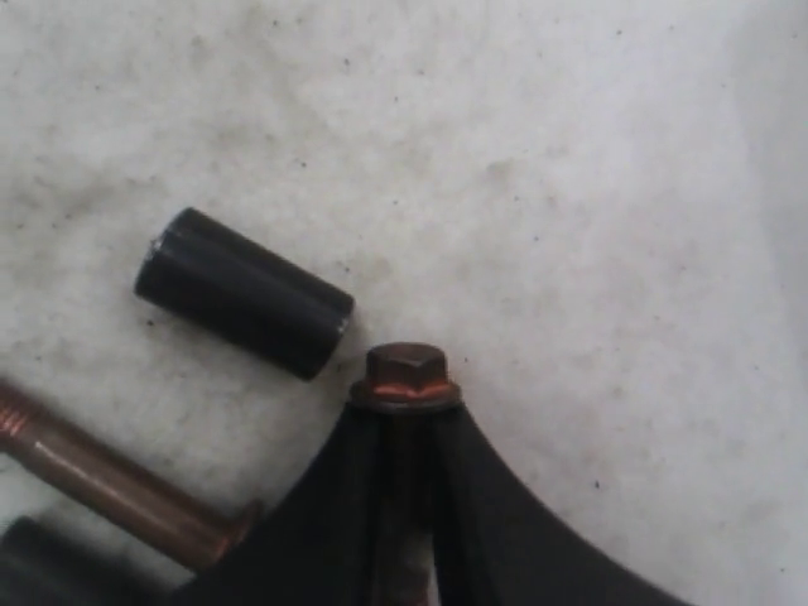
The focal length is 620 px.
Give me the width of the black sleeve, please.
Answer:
1.6 cm.
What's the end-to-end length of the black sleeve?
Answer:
3.3 cm.
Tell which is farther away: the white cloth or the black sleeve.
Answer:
The white cloth.
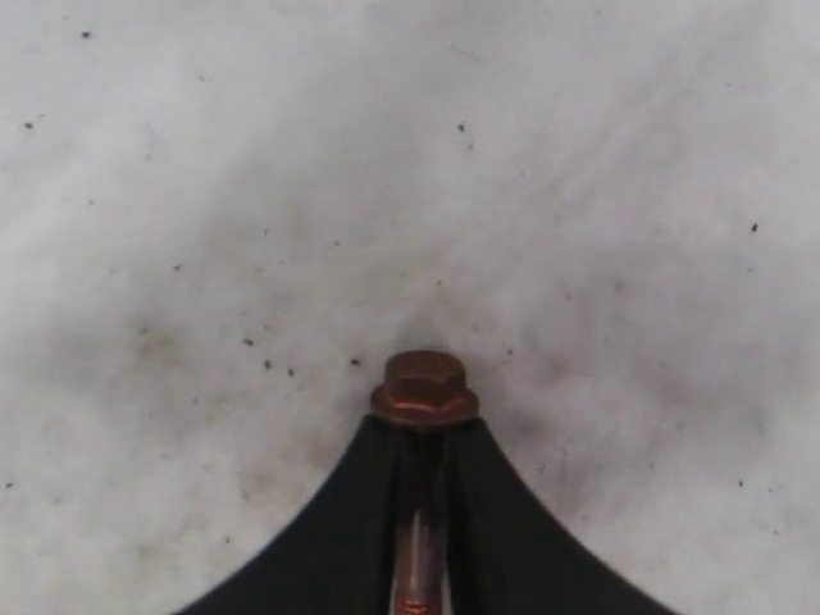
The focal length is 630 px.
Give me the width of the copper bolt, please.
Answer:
1.8 cm.
